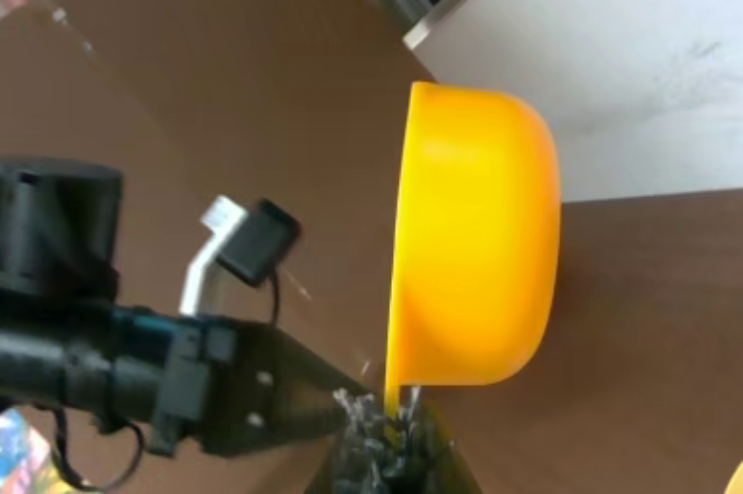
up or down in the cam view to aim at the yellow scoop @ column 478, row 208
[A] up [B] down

A

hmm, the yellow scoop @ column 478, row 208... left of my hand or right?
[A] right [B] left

A

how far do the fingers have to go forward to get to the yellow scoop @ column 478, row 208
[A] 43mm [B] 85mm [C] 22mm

C

